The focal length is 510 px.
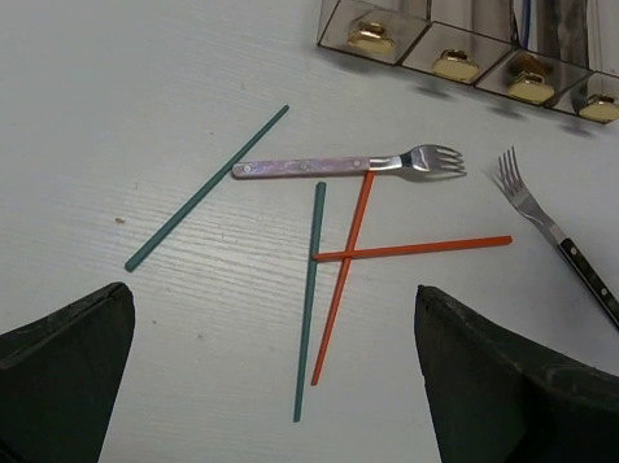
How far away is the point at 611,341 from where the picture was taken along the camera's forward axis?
46.8 centimetres

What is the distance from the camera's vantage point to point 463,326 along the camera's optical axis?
109 mm

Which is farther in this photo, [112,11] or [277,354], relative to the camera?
[112,11]

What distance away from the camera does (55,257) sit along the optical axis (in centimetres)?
35.5

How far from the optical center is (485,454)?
0.095 m

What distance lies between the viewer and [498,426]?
8.9 cm

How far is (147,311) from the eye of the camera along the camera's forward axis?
1.189 feet

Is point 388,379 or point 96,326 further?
point 388,379

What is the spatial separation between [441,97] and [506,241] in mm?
146

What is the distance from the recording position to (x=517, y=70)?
0.459 metres

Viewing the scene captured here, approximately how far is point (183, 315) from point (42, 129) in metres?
0.177

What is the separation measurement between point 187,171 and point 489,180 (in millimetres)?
273

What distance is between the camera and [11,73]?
37.9 cm

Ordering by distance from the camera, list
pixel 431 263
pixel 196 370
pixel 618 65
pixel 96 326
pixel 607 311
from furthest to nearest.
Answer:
pixel 618 65
pixel 607 311
pixel 431 263
pixel 196 370
pixel 96 326

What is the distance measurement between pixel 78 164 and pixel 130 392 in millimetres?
172

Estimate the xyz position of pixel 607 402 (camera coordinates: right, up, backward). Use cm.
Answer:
(3.8, -2.2, -6.5)

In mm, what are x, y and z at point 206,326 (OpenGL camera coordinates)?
(-76, -70, -372)

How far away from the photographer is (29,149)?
0.369 metres

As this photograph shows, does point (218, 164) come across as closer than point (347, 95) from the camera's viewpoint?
Yes

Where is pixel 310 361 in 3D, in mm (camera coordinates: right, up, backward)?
(1, -99, -386)

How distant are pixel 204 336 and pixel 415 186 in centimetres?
22.2

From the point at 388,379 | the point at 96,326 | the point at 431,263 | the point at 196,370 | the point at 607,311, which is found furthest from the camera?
the point at 607,311

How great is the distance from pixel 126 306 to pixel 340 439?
0.923 ft
